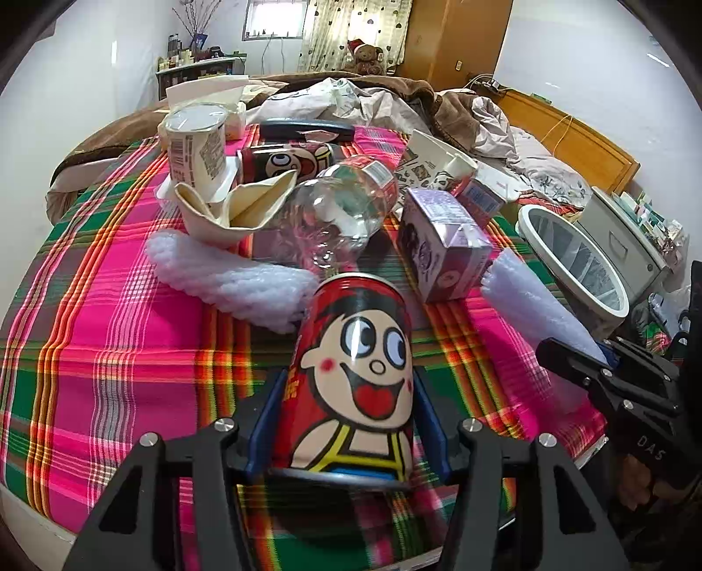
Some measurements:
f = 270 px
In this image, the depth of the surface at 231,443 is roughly 7.0 centimeters.
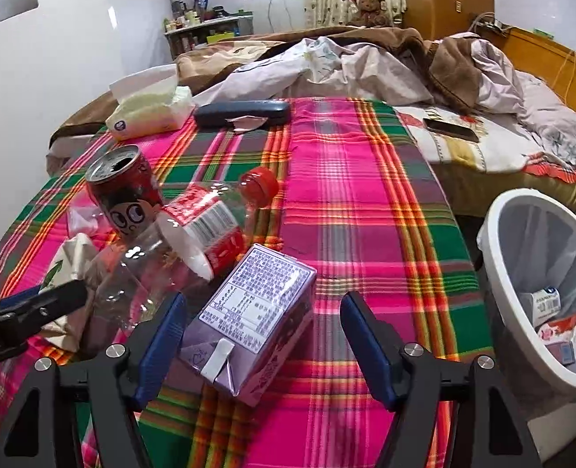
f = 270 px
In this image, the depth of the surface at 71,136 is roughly 53.0 centimeters.
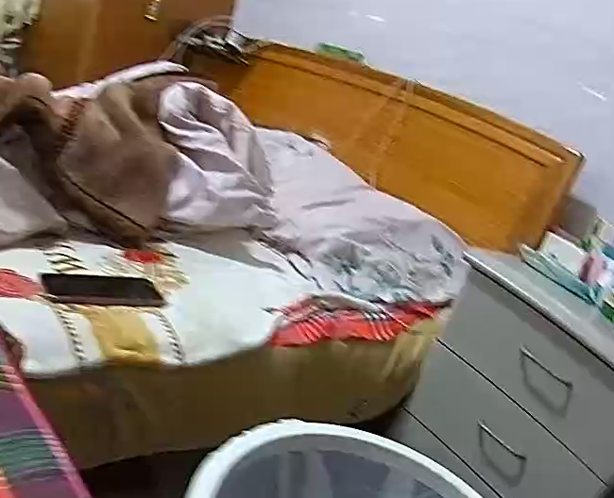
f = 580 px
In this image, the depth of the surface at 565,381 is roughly 78.9 centimeters.
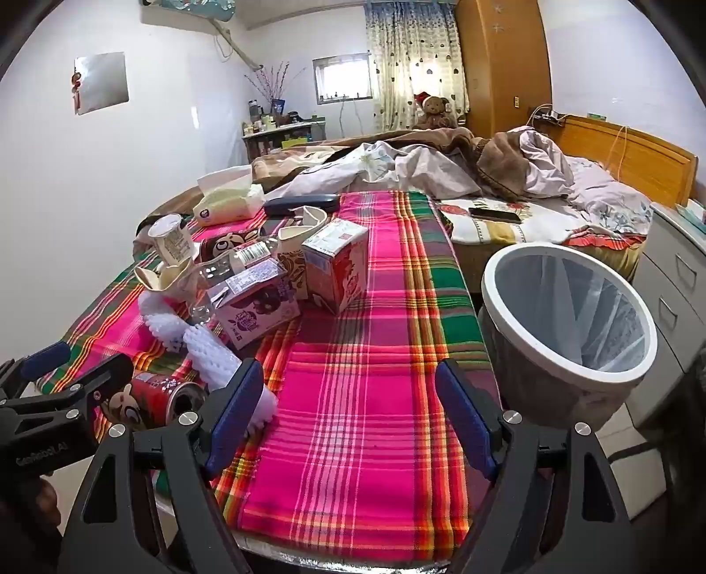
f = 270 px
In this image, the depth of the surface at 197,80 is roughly 138.1 centimeters.
